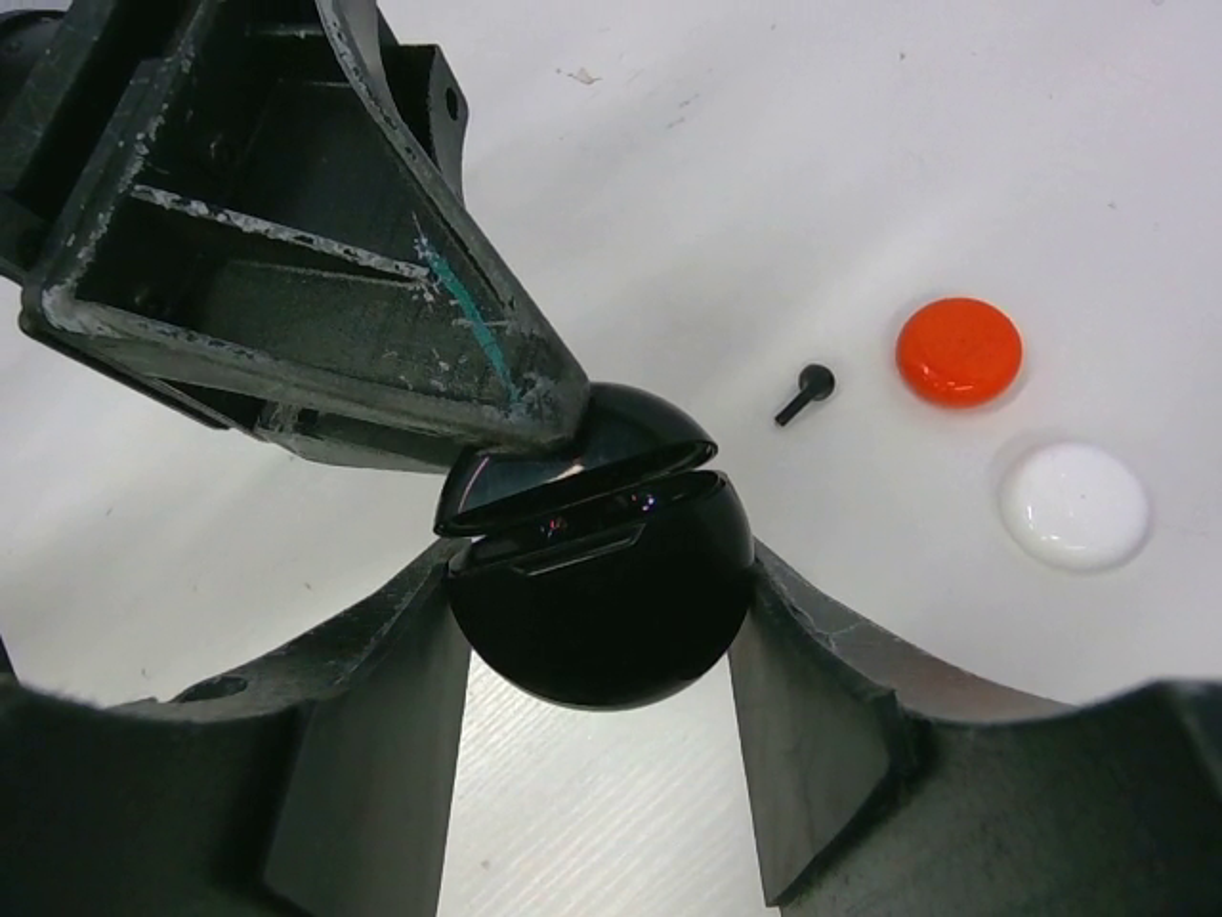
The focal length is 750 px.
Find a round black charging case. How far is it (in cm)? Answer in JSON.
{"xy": [600, 583], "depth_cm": 11.2}
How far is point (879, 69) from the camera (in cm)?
38.3
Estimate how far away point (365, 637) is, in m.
0.091
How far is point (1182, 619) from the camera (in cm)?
27.4
